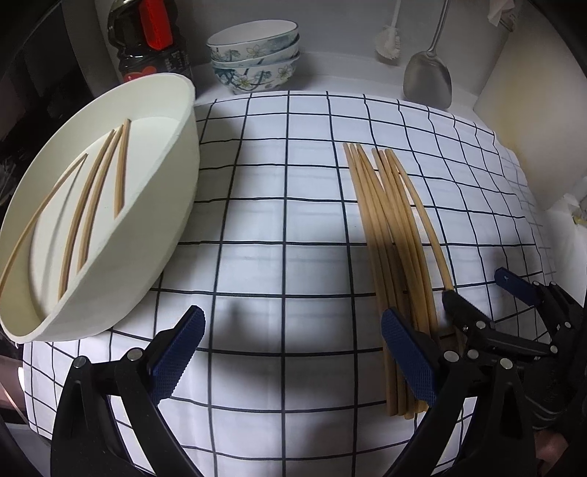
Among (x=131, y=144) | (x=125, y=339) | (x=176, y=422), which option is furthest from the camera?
(x=131, y=144)

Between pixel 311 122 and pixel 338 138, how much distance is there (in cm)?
3.6

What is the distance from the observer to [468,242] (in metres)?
0.17

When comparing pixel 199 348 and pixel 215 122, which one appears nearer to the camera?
pixel 199 348

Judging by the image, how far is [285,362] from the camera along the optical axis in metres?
0.13

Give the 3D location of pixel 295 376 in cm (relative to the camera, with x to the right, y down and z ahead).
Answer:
(0.1, 8.2, 12.3)

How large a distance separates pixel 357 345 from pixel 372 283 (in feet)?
0.15

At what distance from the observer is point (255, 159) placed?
19.7 cm

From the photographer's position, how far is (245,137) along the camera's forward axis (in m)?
0.21

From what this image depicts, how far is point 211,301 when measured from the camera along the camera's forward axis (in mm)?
142

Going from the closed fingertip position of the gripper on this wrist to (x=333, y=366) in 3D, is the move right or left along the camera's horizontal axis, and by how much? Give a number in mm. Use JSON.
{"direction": "right", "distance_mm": 26}

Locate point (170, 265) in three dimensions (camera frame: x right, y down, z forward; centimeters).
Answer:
(-9.3, 1.5, 15.2)

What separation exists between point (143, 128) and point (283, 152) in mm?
171

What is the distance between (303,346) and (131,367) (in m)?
0.10

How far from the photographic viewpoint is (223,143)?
0.21 m

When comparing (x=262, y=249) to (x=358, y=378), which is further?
(x=262, y=249)

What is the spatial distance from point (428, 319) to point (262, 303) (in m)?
0.12

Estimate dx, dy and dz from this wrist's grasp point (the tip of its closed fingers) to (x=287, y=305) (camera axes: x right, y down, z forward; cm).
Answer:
(-0.4, 0.4, 1.3)

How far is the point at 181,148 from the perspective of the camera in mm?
111

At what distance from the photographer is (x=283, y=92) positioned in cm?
22.9

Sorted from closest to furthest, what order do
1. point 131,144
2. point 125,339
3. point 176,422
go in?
point 176,422, point 125,339, point 131,144

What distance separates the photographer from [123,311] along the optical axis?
4.42 inches

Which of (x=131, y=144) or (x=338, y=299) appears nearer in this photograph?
(x=338, y=299)

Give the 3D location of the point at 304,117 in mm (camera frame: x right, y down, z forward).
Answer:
(12, -139, 218)

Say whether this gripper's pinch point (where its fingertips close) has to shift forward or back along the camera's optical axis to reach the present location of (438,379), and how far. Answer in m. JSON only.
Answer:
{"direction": "back", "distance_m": 0.074}

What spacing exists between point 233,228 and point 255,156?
3.06 inches

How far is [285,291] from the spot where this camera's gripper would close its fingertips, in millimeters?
18
